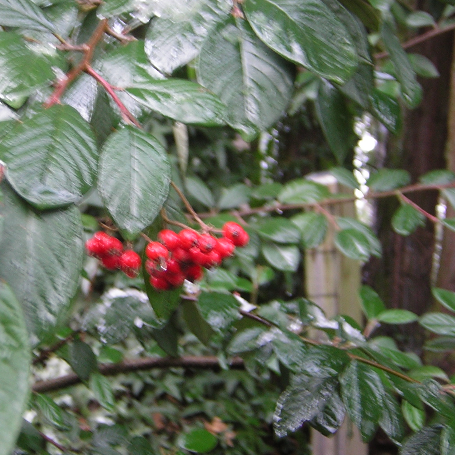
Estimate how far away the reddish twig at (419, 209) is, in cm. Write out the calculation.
Endpoints: (397, 193), (439, 222)
Actual size ≈ 3.3 cm
Apparent size = √((439 - 397)² + (222 - 193)²) = 51 px
Focal length ≈ 1260 px
Distance from the camera = focal length · actual size / apparent size = 1260 · 3.3 / 51 = 81.5 cm
